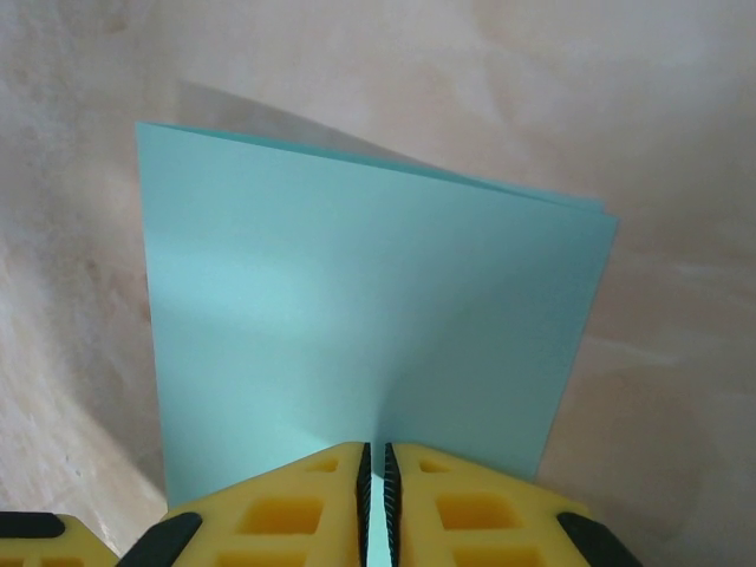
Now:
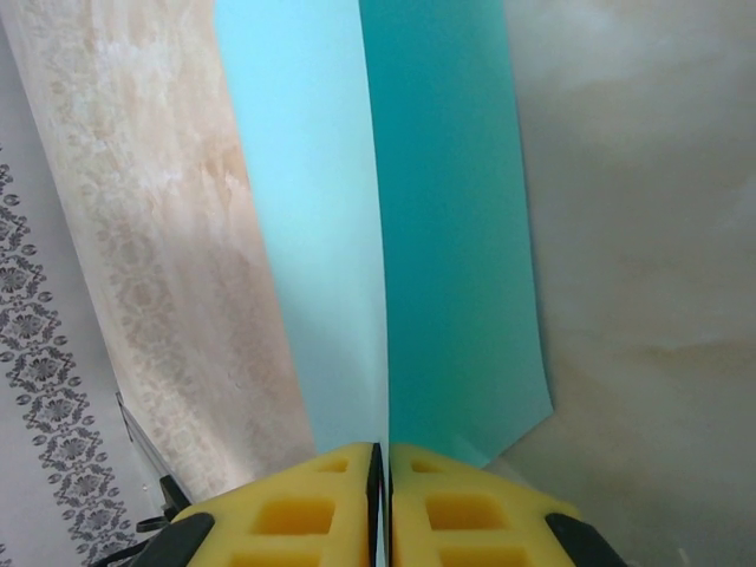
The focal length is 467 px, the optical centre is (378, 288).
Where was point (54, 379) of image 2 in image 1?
out of view
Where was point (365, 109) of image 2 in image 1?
[299, 362]
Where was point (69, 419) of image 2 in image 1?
out of view
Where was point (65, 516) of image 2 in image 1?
out of view
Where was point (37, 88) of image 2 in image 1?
out of view
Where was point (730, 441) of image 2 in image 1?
out of view
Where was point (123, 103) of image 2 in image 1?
out of view
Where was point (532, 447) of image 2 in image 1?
out of view
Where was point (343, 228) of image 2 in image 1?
[249, 429]
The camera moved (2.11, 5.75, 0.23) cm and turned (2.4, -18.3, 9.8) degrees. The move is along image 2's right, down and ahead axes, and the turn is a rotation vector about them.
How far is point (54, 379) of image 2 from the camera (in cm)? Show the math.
In image 1: out of view, so can't triangulate
Depth by eye ≈ 58.6 cm
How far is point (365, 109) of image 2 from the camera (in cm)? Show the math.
In image 1: (299, 362)
Lens distortion: small
Without the rotation = (299, 362) rotated by (-2.4, 18.3, -9.8) degrees = (464, 382)
Disparity in y = 382 − 109 = 273 px
Pixels from centre = 382 − 288 = 94 px
Depth = (focal length × move down − pixels from centre × move ahead) / disparity = (467 × 5.75 − 94 × 0.23) / 273 = (2685.25 − 21.62) / 273 = 2663.63 / 273 = 9.8 cm
